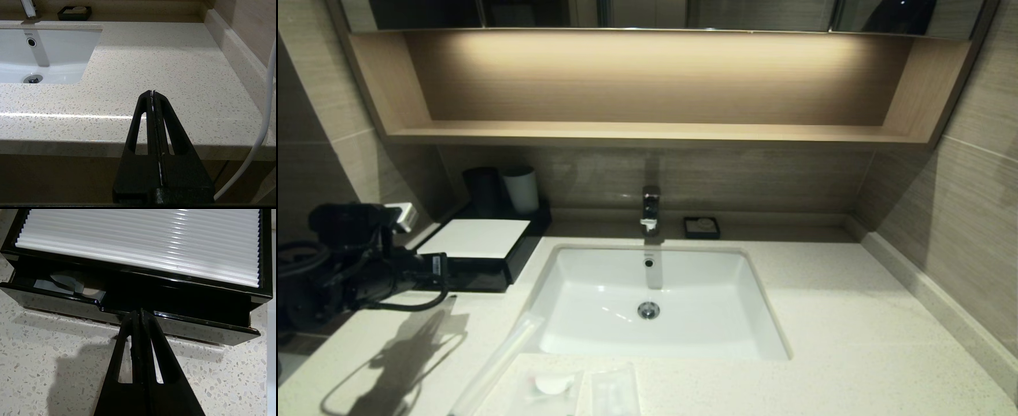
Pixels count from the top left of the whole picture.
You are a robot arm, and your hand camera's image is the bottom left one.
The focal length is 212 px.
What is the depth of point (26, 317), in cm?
22.2
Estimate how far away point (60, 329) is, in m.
0.218
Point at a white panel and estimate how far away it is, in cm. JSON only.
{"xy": [141, 241], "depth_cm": 17.0}
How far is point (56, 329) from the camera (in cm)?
21.8
